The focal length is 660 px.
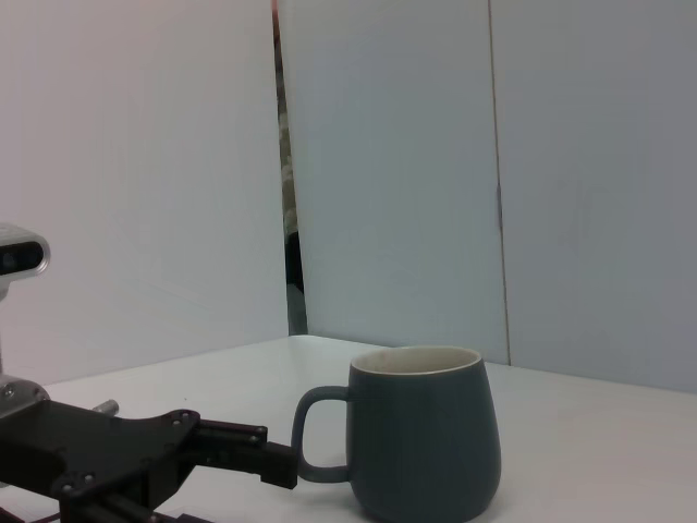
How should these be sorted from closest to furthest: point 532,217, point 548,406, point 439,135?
point 548,406, point 532,217, point 439,135

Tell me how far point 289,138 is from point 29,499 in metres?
0.671

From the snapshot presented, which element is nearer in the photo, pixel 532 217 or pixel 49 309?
pixel 532 217

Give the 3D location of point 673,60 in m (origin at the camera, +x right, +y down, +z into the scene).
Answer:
(0.269, -0.172, 0.564)

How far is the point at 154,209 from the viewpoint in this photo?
0.862 meters

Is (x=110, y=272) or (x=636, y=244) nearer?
(x=636, y=244)

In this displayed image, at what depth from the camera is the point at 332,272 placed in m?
0.973

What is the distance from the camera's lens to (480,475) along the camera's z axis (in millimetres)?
364

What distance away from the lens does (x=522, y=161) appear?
27.32 inches

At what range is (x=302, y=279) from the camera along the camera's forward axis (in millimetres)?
1031

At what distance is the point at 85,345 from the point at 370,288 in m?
0.370

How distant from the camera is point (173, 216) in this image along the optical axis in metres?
0.880

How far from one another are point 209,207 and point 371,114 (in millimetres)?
257

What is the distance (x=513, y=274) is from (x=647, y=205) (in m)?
0.164

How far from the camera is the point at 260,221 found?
973mm

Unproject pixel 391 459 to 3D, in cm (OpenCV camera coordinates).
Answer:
(1.9, 10.7, 36.1)

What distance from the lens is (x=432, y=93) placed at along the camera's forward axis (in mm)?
778

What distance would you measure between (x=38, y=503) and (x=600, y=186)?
53.2 cm

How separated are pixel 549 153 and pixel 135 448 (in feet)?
1.659

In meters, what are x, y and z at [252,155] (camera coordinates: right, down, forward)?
(-0.151, -0.157, 0.958)

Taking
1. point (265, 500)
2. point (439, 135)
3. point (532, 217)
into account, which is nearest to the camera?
point (265, 500)

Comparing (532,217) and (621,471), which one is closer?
(621,471)

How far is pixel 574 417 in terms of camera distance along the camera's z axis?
0.537 meters
